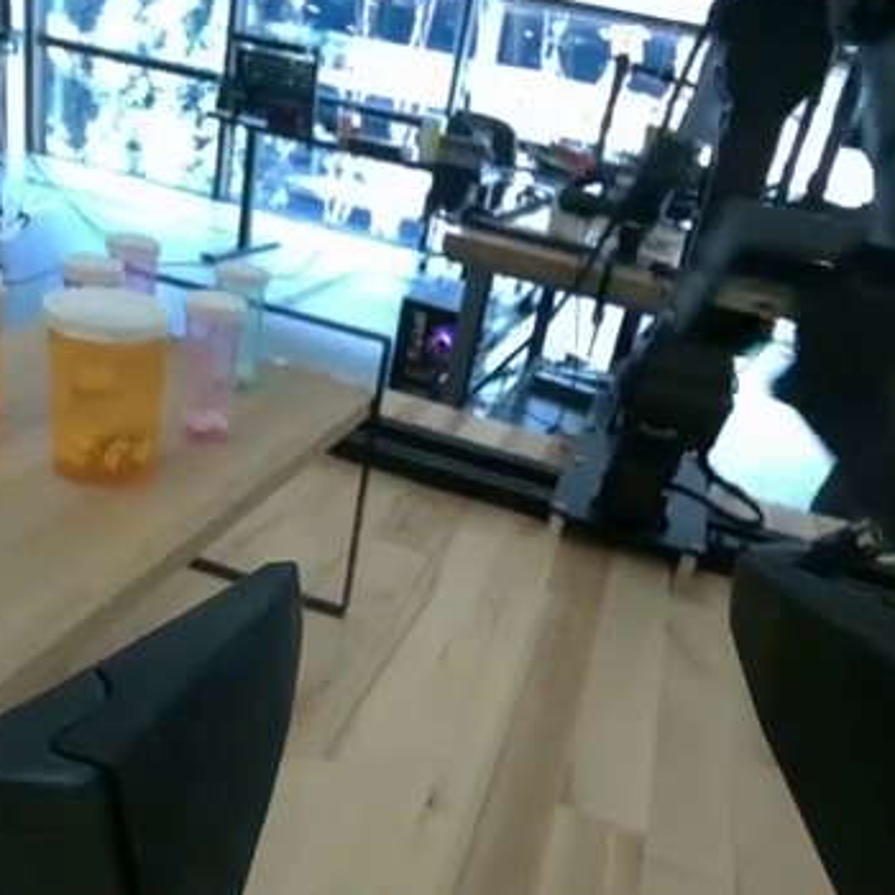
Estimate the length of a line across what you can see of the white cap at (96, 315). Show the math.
Actual span ~ 4.1 cm
Edge pixels: (47, 315), (167, 315)
Span in the image = 167 - 47 = 120 px
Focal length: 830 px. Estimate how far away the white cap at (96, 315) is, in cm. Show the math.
Depth = focal length * actual span / span in the image = 830 * 4.1 / 120 = 28.4 cm
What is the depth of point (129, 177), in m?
4.62
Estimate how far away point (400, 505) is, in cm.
66.8
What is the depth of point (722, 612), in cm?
61.3
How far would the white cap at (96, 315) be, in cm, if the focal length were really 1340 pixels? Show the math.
Depth = focal length * actual span / span in the image = 1340 * 4.1 / 120 = 45.8 cm
